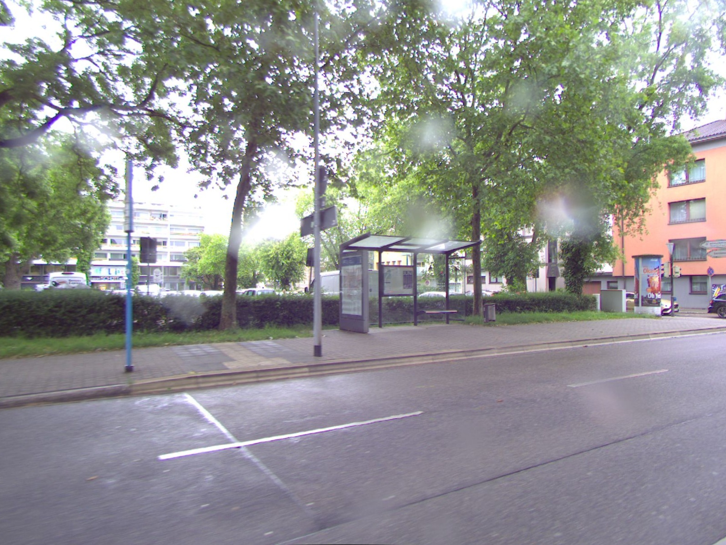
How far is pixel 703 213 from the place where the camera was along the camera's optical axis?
3360 cm

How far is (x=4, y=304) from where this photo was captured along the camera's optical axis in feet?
35.3

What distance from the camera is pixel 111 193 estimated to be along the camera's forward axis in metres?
22.7

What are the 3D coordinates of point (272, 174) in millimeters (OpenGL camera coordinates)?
(-3775, 3896, -18424)

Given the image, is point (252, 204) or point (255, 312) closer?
point (255, 312)

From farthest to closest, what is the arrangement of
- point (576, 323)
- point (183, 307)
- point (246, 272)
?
point (246, 272)
point (576, 323)
point (183, 307)

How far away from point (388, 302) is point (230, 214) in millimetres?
7454

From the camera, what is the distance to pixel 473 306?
18.2 meters

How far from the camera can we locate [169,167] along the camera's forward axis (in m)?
21.9

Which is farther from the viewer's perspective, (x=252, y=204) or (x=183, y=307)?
(x=252, y=204)

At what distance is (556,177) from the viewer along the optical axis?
18111mm

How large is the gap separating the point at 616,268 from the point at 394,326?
31.9m

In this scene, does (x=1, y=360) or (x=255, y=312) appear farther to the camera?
(x=255, y=312)

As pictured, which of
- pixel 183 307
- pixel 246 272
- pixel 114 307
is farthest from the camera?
pixel 246 272

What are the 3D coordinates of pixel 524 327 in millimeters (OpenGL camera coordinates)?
(5032, -1651, -14160)

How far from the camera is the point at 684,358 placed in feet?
30.9

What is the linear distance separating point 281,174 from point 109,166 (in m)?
12.0

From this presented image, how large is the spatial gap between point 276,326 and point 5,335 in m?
6.29

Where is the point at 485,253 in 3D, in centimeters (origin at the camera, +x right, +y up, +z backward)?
(770, 117, -2861)

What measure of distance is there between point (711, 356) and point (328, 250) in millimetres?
41364

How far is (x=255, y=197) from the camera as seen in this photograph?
17374 mm

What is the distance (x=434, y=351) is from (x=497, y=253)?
2079 centimetres

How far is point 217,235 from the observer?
2922 inches
